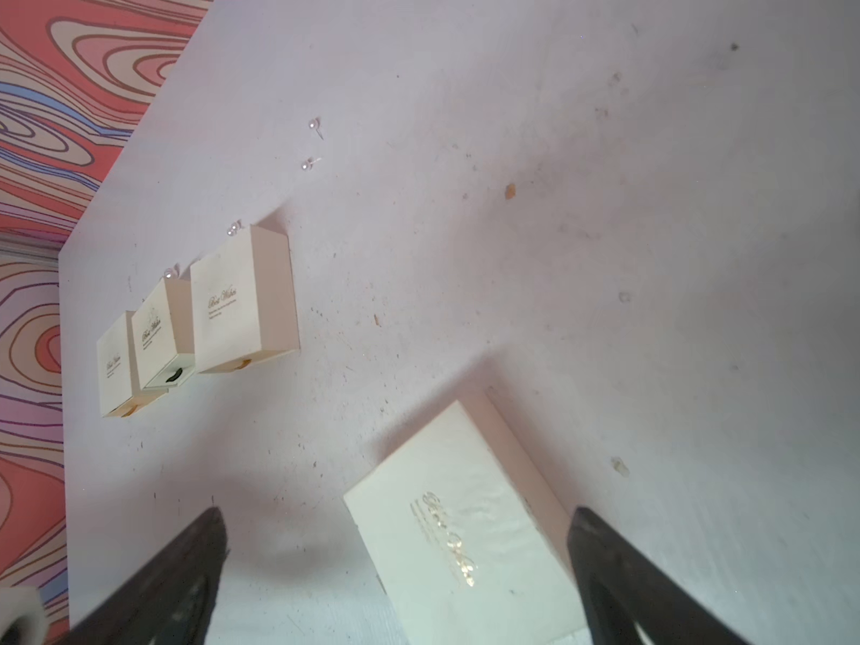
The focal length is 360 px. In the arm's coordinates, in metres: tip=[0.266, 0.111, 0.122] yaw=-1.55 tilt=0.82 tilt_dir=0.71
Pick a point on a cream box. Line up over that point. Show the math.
Cream box: pixel (164, 345)
Spot straight below the gripper: (503, 465)
Gap right in the picture ≈ -0.322 m
Gap up in the picture ≈ 0.063 m
Picture right, in the arm's axes = (cos(yaw), sin(yaw)) = (cos(-1.55), sin(-1.55)) = (0.021, -1.000)
Picture up, in the arm's axes = (-sin(yaw), cos(yaw)) = (1.000, 0.021)
Move = gap right × picture right + gap up × picture up = -0.322 × (0.021, -1.000) + 0.063 × (1.000, 0.021) = (0.056, 0.323) m
Target = tip + move = (0.266, 0.111) + (0.056, 0.323) = (0.322, 0.434) m
Distance to move = √(0.056² + 0.323²) = 0.328 m
Lined up before moving (within 0.02 m)? 0.328 ≥ 0.02, so no
